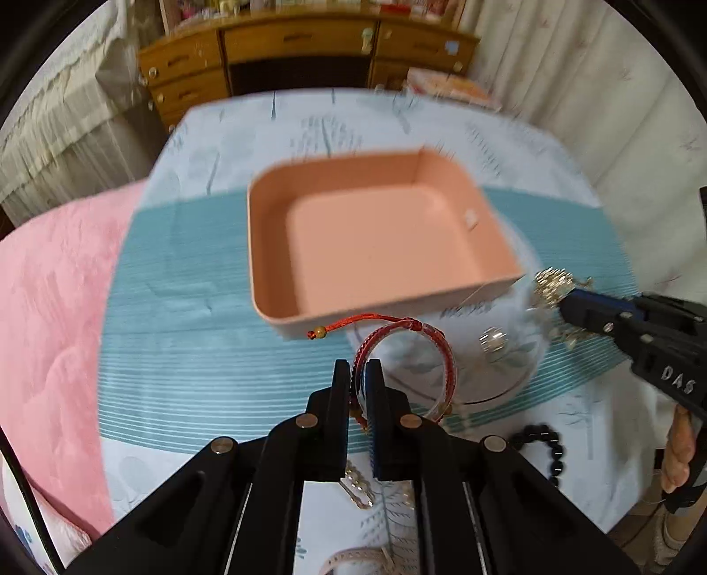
How far away does the spot at pixel (152,258) sit from the point where this was shot? (Unit: meters) Leave out the unit. Answer: 0.202
quick check: the spot at pixel (506,265) or the spot at pixel (466,109) closer to cam? Answer: spot at pixel (506,265)
Tell me the distance from the viewpoint to the spot at pixel (224,174). (Unit: meters) Leave out the unit. Answer: 0.241
Estimate the true distance between the spot at pixel (506,265) and the spot at pixel (224,174). (Unit: meters) Leave out the unit. Answer: 0.275
So how far away from us is the spot at pixel (341,444) in this picture? (Unit: meters) Leave out the unit. Answer: 0.066
